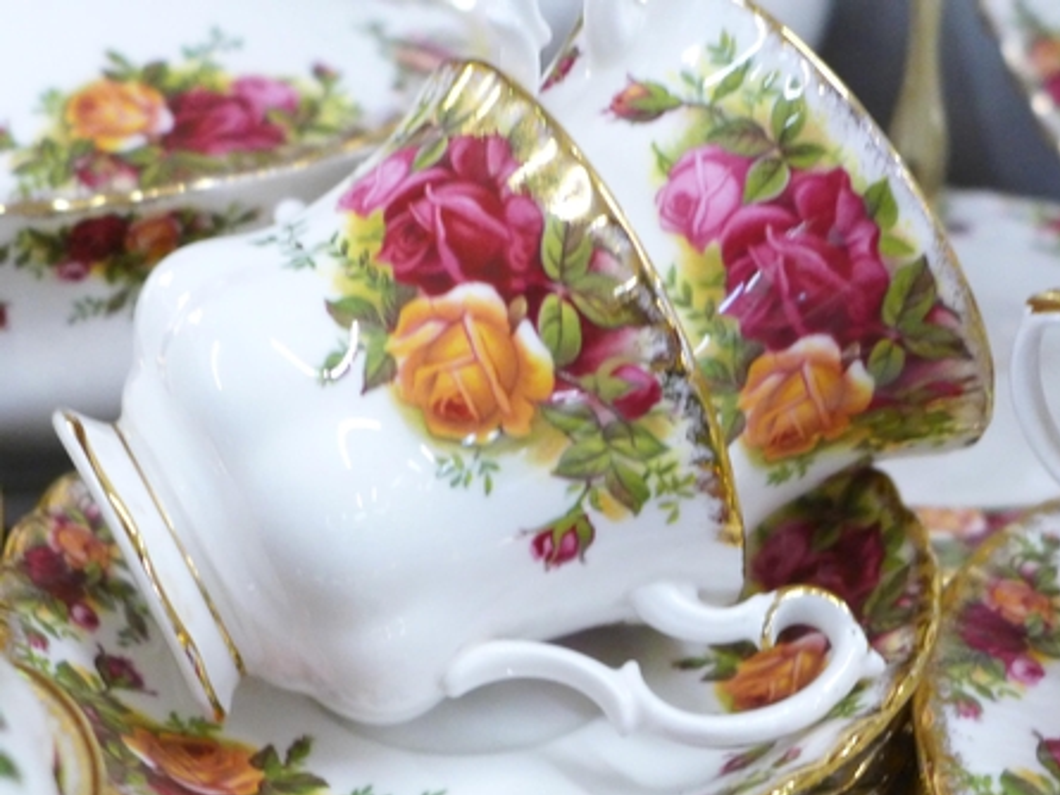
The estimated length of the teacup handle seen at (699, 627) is 0.06 metres.
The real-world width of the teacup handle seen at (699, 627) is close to 0.02 metres.
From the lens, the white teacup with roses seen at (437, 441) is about 0.28 metres away.
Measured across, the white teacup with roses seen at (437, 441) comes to 0.08 metres.
